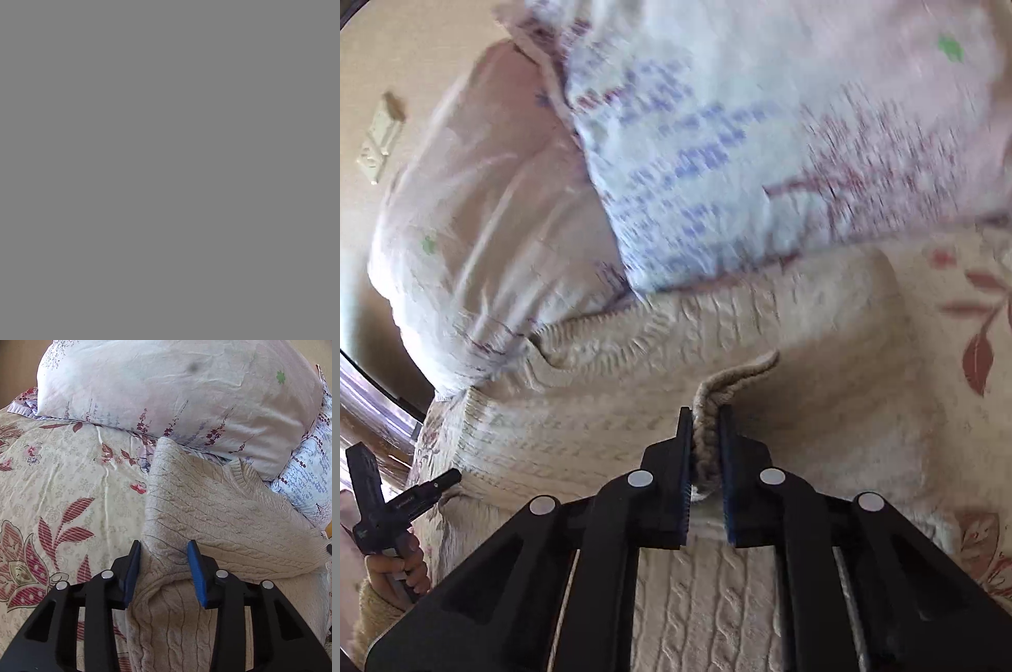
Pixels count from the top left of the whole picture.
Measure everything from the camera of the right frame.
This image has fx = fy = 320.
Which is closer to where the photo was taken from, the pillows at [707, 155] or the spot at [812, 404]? spot at [812, 404]
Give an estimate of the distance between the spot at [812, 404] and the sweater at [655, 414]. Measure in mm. 102
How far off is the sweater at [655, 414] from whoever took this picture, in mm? 200
